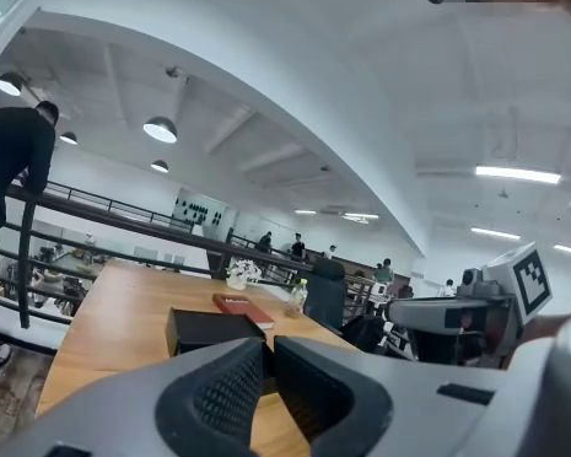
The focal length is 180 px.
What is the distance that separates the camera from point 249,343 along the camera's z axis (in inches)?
3.44

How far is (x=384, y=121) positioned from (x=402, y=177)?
1093 millimetres

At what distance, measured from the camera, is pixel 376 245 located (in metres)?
5.661

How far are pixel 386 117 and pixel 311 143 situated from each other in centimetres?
179.5

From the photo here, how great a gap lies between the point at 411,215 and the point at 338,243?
2.716m

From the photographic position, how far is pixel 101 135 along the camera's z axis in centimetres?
350.5

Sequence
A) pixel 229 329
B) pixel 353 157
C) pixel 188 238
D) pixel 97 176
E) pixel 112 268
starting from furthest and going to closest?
1. pixel 97 176
2. pixel 353 157
3. pixel 188 238
4. pixel 112 268
5. pixel 229 329

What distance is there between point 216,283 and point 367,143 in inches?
96.12

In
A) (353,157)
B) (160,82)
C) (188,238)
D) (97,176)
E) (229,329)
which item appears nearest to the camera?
(229,329)

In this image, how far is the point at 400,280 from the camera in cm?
512.6

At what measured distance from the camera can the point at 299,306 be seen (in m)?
0.880

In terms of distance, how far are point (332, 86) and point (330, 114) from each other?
0.411m

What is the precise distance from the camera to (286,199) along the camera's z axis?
6287mm

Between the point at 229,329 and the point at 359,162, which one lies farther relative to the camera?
the point at 359,162

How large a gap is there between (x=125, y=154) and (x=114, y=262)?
587.1 centimetres

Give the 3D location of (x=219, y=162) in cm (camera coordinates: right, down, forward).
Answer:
(-219.7, -226.1, 585.1)

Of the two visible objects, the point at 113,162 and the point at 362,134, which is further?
the point at 113,162

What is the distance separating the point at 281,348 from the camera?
0.091m

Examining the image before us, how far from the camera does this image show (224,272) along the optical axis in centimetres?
126.7

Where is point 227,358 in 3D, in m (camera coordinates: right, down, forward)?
(-0.025, 0.059, 0.070)

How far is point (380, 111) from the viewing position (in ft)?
7.970

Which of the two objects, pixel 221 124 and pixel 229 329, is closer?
pixel 229 329

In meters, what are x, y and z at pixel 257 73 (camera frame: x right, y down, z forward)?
(-0.185, -1.215, 1.204)
